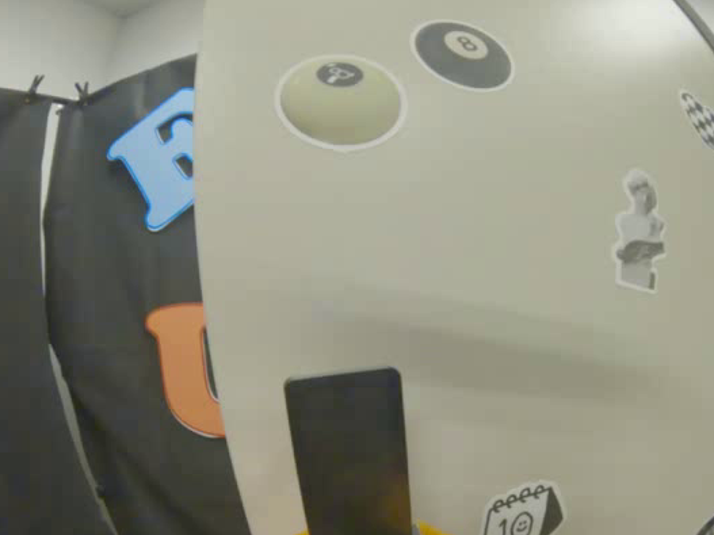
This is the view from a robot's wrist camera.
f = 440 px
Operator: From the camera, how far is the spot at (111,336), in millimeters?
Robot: 880mm, roughly.
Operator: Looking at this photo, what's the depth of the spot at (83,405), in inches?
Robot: Around 34.0in.
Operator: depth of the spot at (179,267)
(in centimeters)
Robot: Estimated at 89.2cm.
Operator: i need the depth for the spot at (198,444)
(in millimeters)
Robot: Depth: 807mm.
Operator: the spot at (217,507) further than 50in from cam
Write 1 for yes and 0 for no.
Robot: 0
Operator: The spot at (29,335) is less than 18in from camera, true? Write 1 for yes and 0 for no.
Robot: 0
